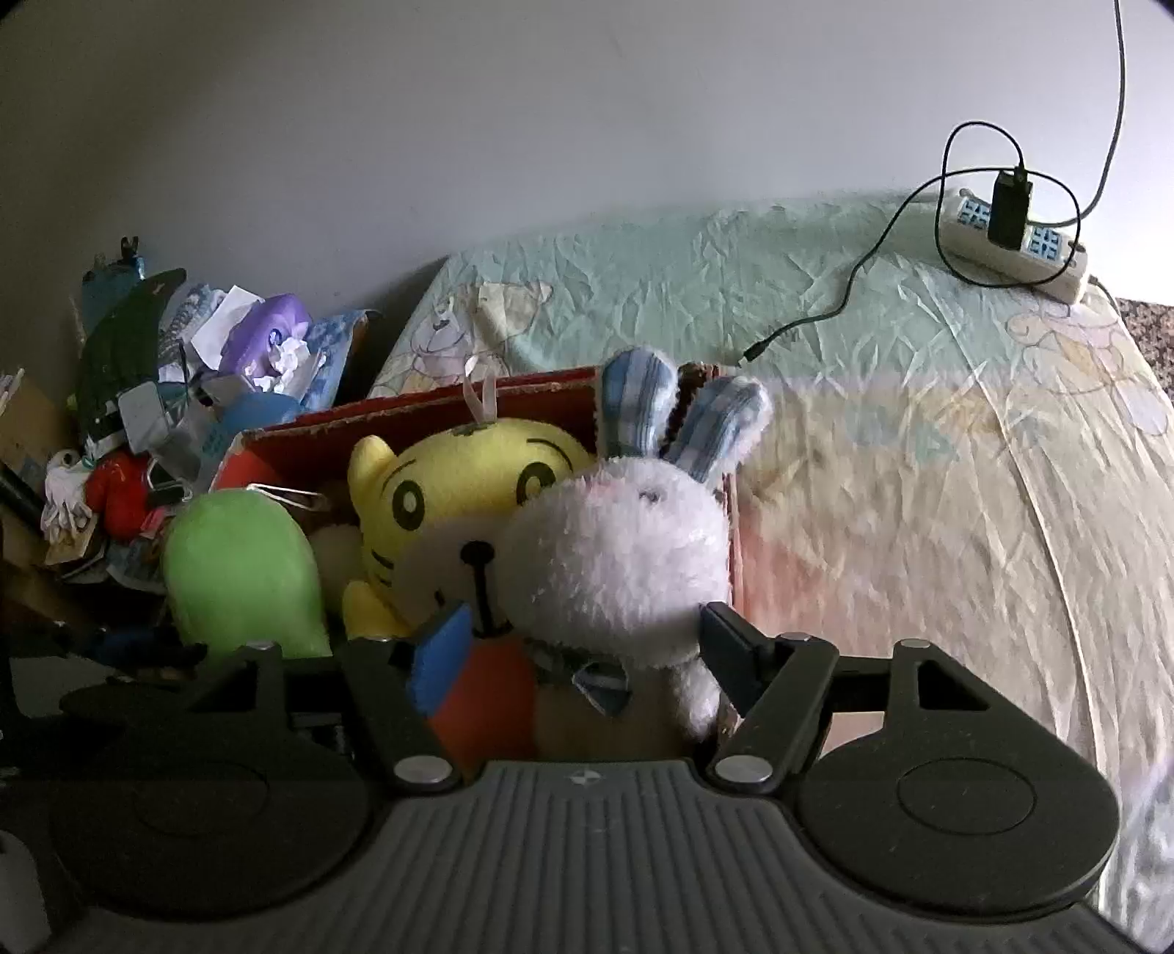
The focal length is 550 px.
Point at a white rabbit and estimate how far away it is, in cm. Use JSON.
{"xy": [613, 561], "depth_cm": 15.0}
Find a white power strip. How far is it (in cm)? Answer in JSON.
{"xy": [980, 249], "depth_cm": 39.7}
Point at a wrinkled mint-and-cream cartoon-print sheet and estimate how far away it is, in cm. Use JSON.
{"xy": [960, 475], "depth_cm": 30.3}
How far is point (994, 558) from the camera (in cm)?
26.4
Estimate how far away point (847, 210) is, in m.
0.507
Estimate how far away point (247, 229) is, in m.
0.633
